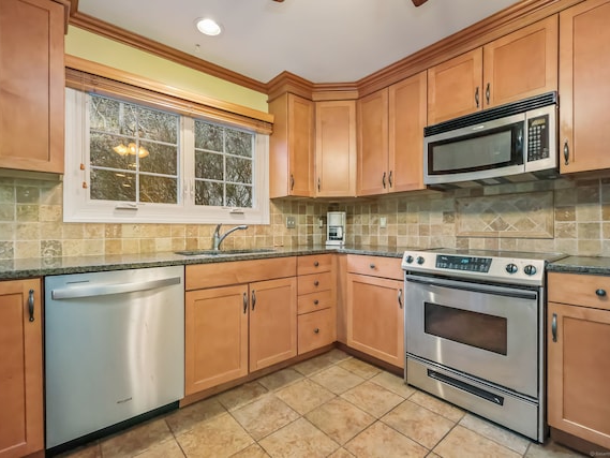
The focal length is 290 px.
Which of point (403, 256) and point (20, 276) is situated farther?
point (403, 256)

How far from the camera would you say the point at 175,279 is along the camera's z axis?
5.63 feet

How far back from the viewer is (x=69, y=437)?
1.42 metres

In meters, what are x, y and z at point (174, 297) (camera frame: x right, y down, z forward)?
(-0.77, 0.40, 1.72)

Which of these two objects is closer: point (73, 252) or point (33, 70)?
point (33, 70)

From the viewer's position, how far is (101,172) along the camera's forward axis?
2025 mm

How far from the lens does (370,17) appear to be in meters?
1.91

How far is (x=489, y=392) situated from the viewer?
1690 millimetres

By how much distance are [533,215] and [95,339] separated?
9.17 ft

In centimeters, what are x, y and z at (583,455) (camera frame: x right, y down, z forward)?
(135, 110, 144)

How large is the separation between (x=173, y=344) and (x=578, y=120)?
8.62ft

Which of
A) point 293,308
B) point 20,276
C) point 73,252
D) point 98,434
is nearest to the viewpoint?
point 20,276

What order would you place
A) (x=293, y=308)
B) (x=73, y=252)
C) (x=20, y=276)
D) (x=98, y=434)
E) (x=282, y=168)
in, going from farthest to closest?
(x=282, y=168) → (x=293, y=308) → (x=73, y=252) → (x=98, y=434) → (x=20, y=276)

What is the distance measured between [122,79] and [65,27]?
1.28 feet

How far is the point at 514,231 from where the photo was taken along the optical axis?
217 cm

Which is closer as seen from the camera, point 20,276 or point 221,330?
point 20,276

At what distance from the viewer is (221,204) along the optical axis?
8.59 feet

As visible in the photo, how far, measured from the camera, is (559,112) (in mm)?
1703

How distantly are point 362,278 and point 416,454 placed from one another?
120cm

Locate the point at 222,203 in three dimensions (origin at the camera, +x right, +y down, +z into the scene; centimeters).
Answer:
(-74, -23, 262)

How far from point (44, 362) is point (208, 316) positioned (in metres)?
0.79

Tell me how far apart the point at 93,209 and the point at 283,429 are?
1819 mm

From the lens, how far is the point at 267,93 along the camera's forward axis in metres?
2.87
